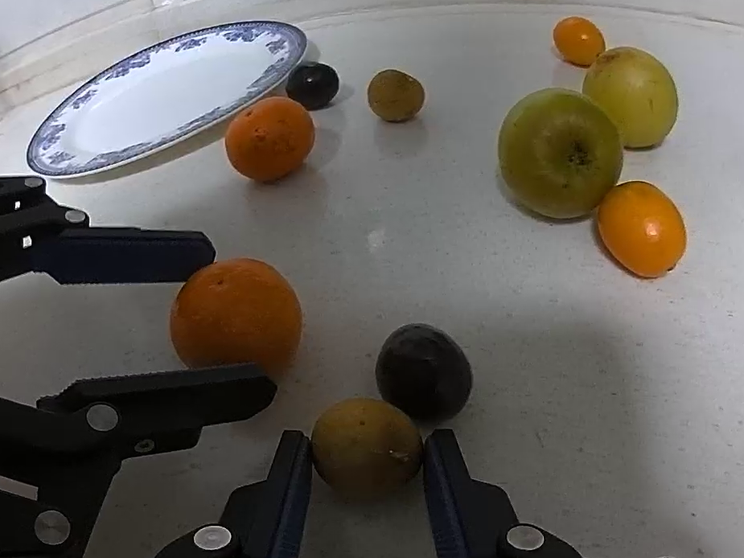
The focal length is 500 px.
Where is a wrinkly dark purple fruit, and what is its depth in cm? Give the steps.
Location: (424, 369)
Edges: (382, 345), (467, 401)
Span in the image = sqrt((467 - 382)**2 + (401 - 345)**2) = 102 px
Real span ~ 2.8 cm
Depth = focal length * real span / span in the image = 500 * 2.8 / 102 = 13.7 cm
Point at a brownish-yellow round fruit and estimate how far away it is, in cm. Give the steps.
Location: (366, 449)
Edges: (361, 398), (373, 498)
Span in the image = sqrt((373 - 361)**2 + (498 - 398)**2) = 101 px
Real span ~ 2.5 cm
Depth = focal length * real span / span in the image = 500 * 2.5 / 101 = 12.4 cm
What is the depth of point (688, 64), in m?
0.280
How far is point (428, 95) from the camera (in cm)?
26.5
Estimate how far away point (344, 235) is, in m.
0.197
